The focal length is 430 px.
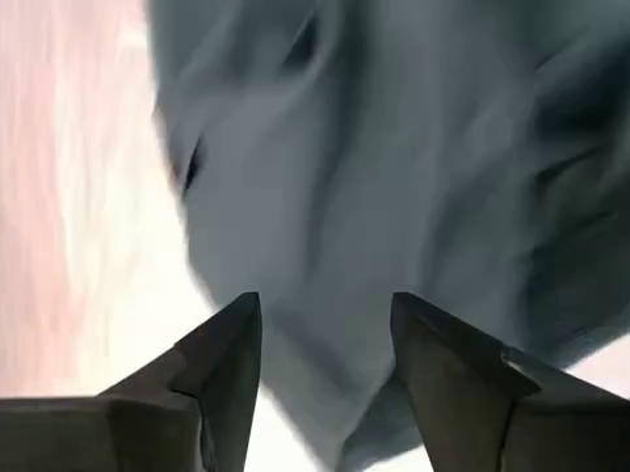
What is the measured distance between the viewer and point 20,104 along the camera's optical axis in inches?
8.56

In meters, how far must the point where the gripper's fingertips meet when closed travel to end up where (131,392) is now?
0.060

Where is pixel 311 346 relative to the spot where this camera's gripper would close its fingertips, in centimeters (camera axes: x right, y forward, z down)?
(-0.4, 9.8, 3.4)

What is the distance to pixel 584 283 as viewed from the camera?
0.186 meters

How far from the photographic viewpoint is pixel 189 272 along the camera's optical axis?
8.33 inches

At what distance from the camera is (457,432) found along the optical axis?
0.072 meters

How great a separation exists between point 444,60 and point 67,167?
193 mm

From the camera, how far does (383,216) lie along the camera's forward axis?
202 mm

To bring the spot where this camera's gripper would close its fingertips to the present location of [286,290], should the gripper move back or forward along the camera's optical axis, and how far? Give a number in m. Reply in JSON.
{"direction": "forward", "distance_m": 0.098}

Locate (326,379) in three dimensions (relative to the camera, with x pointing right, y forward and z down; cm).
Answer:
(0.5, 20.8, 7.0)

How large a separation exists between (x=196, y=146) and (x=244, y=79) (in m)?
0.041

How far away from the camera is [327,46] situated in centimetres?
19.4

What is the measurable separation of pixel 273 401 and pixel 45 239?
14.9cm

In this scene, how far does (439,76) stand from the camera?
189mm

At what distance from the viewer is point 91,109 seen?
0.213m

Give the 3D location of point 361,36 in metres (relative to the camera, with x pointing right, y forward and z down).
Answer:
(0.021, 0.193, -0.090)

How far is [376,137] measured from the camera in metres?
0.199

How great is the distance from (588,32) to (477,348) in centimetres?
16.8

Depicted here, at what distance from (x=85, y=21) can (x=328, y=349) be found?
20.8 cm

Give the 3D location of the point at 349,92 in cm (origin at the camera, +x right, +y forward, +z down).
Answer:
(1.6, 19.7, -6.6)

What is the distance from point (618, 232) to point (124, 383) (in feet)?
0.650

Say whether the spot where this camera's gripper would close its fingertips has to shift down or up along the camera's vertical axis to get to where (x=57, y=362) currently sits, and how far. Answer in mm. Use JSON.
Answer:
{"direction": "down", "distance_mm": 49}
